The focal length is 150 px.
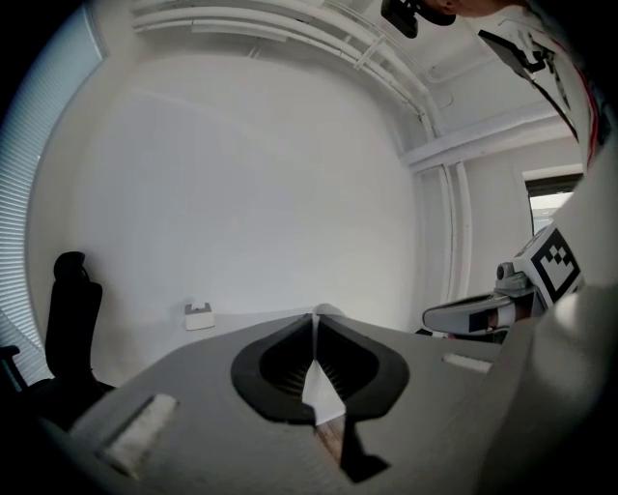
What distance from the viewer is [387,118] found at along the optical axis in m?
1.224

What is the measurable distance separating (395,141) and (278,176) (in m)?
1.414

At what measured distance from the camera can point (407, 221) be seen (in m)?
1.246

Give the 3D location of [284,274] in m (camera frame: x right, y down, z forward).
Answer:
(-0.133, 0.152, 0.741)

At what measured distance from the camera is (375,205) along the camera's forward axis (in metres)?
1.040

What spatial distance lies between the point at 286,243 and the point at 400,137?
1784mm

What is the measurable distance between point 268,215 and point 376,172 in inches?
36.90

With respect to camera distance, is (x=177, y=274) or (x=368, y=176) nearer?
(x=177, y=274)

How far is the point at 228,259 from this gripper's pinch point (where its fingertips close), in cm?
64.2

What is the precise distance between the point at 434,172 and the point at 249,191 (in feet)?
6.231

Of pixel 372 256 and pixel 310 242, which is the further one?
pixel 372 256

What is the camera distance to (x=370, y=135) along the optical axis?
41.85 inches

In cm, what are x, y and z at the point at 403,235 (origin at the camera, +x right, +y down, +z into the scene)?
(85.7, -8.7, 120.8)

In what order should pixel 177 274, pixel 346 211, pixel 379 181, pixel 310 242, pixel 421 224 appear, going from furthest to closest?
pixel 421 224 → pixel 379 181 → pixel 346 211 → pixel 310 242 → pixel 177 274

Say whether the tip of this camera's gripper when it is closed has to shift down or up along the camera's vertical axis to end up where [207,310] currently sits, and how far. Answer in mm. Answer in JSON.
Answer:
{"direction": "down", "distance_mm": 218}

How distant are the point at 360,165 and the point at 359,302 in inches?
39.56

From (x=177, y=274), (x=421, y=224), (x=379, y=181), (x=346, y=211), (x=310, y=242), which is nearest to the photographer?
(x=177, y=274)

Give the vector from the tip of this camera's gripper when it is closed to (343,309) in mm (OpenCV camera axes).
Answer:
(213, 380, 800)

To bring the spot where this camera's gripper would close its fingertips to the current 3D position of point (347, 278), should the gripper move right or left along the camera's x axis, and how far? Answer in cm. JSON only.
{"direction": "right", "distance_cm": 23.3}

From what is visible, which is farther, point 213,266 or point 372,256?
point 372,256

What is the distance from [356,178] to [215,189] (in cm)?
88.8

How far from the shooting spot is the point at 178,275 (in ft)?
1.698

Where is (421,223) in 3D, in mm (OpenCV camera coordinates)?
(1245, -236, 1389)

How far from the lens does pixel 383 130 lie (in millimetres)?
1164

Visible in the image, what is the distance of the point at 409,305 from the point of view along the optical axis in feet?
4.238

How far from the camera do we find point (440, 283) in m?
1.189

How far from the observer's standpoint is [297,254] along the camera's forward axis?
30.48 inches
